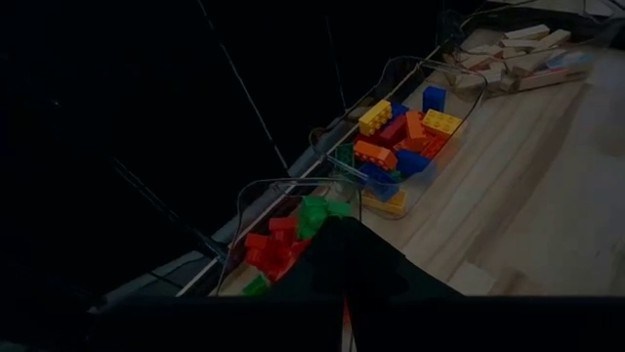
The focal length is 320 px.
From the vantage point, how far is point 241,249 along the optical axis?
0.484 meters

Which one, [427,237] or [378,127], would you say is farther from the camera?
[378,127]

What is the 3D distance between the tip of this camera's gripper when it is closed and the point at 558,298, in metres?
0.076

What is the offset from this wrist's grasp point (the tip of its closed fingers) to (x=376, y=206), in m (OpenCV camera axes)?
(0.085, 0.023, 0.378)

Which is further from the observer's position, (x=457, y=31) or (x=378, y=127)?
(x=457, y=31)

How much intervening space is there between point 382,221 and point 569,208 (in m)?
0.255

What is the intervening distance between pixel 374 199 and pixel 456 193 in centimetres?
12.8

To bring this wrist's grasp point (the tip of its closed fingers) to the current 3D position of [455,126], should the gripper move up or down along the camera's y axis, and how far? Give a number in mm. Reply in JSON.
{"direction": "up", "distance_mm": 105}

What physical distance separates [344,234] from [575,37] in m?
0.823

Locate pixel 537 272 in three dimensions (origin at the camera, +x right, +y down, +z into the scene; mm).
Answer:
(278, 116, 390)

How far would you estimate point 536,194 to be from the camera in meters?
0.456

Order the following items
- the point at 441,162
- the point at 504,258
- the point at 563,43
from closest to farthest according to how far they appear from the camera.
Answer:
1. the point at 504,258
2. the point at 441,162
3. the point at 563,43

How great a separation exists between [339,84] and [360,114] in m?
1.397

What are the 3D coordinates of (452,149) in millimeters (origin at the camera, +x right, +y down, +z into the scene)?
(229, -51, 524)

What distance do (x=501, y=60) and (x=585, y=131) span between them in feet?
0.671

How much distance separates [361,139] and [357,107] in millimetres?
67

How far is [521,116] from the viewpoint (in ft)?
1.803

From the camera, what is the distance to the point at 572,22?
64.7cm

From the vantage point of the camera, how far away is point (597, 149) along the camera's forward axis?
1.574 feet

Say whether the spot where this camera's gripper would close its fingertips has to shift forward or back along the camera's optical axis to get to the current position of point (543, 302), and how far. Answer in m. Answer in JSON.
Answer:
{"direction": "back", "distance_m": 0.075}

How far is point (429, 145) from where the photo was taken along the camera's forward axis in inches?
20.32

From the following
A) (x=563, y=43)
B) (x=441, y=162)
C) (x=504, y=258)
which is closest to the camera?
(x=504, y=258)

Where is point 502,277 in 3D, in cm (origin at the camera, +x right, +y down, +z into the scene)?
(23.7, 12.3, 39.6)

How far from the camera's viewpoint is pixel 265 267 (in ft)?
1.438

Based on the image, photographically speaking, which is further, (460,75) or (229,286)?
(460,75)

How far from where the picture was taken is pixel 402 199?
475 mm

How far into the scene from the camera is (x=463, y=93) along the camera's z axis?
606mm
